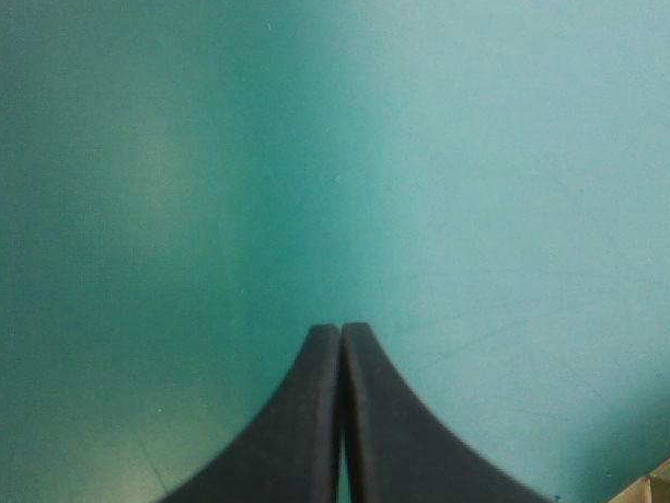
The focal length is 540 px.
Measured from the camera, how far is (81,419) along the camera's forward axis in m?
0.306

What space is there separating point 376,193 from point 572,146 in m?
0.124

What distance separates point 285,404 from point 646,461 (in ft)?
0.895

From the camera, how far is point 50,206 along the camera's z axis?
1.115 ft

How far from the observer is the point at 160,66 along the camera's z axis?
0.362 m

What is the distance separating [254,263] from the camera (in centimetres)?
32.3

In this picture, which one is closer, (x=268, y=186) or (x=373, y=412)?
(x=373, y=412)

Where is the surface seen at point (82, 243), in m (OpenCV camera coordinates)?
(-0.154, -0.005, 0.332)

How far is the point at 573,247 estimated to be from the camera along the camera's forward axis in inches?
12.41

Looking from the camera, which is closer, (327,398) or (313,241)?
(327,398)

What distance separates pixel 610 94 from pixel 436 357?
0.199 m

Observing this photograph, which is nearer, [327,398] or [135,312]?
[327,398]

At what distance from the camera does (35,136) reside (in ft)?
1.158

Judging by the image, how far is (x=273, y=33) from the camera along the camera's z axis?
0.364m

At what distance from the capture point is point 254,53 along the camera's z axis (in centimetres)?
36.1

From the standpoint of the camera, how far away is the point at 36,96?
0.360m

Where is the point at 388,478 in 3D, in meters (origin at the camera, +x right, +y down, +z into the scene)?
(0.006, 0.027, 0.066)

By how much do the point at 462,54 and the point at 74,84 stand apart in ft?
0.851

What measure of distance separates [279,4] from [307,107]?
8.3 centimetres

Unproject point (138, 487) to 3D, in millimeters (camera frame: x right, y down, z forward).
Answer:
(-103, 124, 295)

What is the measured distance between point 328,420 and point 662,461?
0.273 meters
